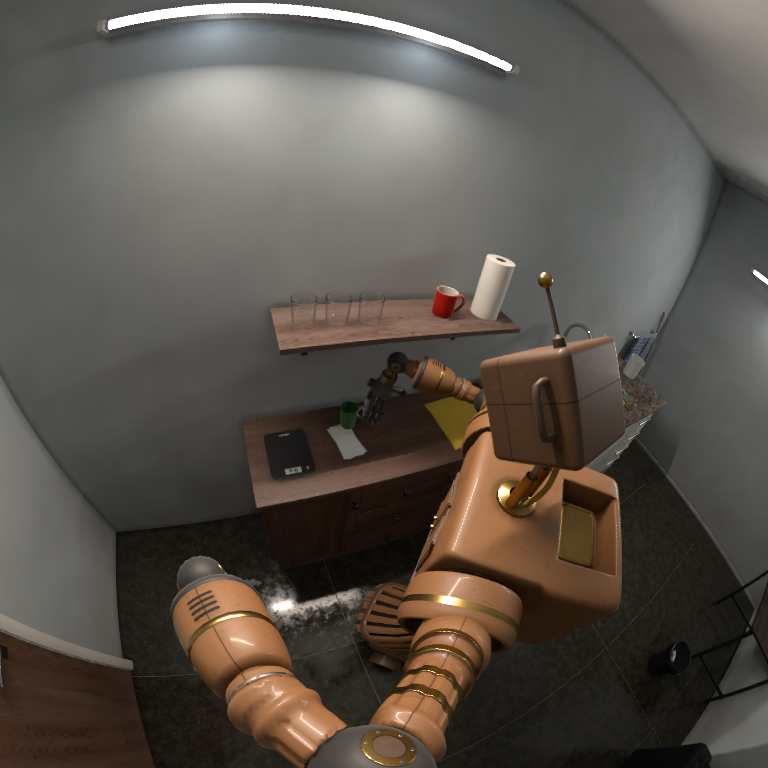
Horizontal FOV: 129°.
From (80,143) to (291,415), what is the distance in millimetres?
1275

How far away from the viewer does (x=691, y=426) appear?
2.255 metres

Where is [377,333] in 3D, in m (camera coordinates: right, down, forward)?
(-0.020, -0.156, 1.046)

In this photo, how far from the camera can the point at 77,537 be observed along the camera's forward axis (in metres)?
1.053

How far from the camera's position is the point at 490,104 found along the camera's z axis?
0.825m

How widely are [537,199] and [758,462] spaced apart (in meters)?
2.960

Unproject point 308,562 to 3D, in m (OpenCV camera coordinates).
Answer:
(-0.398, 0.940, 1.602)

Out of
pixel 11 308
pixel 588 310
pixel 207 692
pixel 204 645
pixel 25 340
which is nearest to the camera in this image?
pixel 204 645

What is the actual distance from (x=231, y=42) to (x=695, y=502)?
4.287 m

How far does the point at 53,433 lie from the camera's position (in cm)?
95.3

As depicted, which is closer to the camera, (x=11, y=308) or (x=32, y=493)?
(x=11, y=308)

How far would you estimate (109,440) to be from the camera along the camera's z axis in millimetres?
1112

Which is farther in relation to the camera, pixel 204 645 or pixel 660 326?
pixel 660 326

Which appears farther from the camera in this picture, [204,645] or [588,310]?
[588,310]

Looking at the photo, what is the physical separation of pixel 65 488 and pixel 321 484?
1306 millimetres

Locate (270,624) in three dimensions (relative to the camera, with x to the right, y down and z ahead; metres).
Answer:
(-0.117, 0.249, 0.279)

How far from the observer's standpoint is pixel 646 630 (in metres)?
1.397

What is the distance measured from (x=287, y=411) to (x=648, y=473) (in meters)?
3.261

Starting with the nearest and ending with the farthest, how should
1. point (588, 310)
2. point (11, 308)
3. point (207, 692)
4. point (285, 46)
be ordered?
point (285, 46) → point (11, 308) → point (207, 692) → point (588, 310)

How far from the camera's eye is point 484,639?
0.352 metres

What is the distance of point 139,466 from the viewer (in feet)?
4.162

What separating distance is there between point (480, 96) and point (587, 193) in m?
0.738

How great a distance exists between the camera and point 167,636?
3.807 ft
